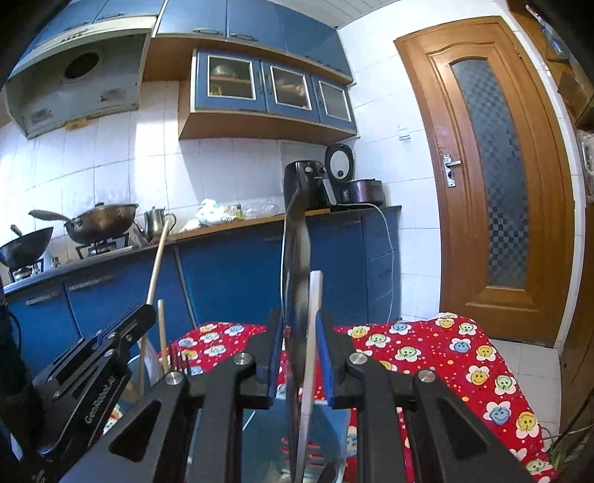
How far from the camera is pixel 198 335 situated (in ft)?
1.399

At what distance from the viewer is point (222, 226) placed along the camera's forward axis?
0.640 meters

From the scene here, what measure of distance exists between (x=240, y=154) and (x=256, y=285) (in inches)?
33.16

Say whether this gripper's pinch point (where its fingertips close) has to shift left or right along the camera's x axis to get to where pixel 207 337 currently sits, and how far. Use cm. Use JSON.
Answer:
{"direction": "left", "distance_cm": 18.4}

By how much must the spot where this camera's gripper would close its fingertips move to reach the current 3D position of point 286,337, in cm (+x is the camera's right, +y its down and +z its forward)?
(-0.7, 0.6, -1.3)

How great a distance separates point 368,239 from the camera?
113.2 cm

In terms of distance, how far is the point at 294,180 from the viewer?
113.9 centimetres

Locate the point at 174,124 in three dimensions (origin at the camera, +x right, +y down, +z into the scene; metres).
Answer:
(-0.664, -0.719, 0.941)

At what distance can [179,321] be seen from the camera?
0.597 metres

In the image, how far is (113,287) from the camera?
1.538ft

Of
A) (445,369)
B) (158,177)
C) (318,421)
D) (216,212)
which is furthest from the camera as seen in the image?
(158,177)

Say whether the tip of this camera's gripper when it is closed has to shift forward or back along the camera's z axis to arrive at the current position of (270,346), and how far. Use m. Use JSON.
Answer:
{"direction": "back", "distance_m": 0.043}

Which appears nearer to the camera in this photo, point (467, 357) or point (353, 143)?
point (467, 357)

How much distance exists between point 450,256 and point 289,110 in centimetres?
118.5

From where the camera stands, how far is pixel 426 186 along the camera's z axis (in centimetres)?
112.8

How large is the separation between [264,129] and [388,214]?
86.4cm

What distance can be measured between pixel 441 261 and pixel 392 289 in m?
0.364

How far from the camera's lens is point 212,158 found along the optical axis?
1.101m

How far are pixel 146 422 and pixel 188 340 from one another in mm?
414

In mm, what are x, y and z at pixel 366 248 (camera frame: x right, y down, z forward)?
(354, -47, 1130)

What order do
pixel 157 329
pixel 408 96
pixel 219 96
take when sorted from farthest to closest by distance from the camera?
pixel 408 96 > pixel 219 96 > pixel 157 329

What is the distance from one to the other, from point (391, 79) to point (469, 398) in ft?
5.347

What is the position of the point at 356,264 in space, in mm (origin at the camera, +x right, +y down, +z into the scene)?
(289, 31, 1088)

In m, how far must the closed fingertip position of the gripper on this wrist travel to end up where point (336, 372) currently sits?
0.058

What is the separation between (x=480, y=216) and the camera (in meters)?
0.892

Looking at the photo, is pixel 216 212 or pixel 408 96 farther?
pixel 408 96

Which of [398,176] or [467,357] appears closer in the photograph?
[467,357]
